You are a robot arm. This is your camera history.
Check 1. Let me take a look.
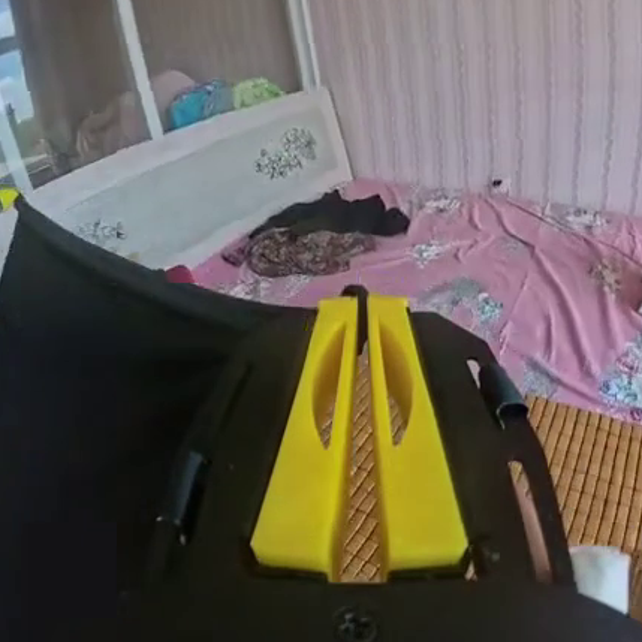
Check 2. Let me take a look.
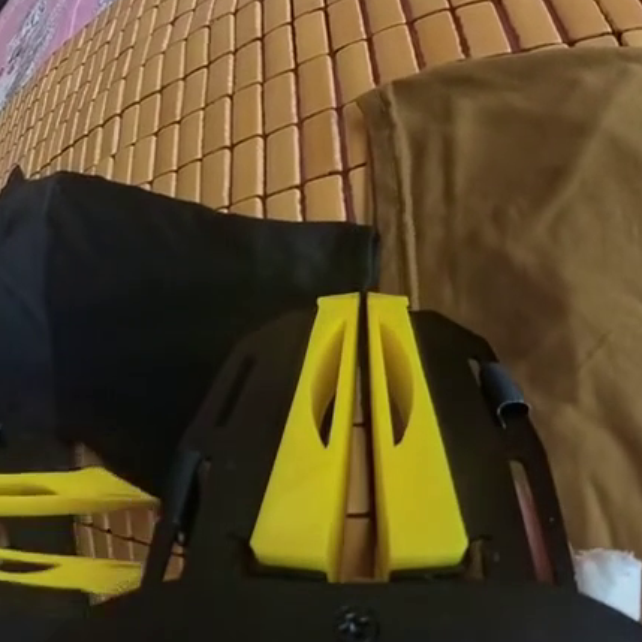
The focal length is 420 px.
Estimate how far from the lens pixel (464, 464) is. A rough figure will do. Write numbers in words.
seven centimetres
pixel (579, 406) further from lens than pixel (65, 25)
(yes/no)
no
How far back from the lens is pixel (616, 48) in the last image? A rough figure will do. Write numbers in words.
twelve centimetres
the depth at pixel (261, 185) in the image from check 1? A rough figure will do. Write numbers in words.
one hundred seventy-eight centimetres
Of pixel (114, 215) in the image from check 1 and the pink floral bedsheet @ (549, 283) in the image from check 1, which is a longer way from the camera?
pixel (114, 215) in the image from check 1
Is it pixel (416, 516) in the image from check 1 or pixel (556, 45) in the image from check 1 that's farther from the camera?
pixel (556, 45) in the image from check 1
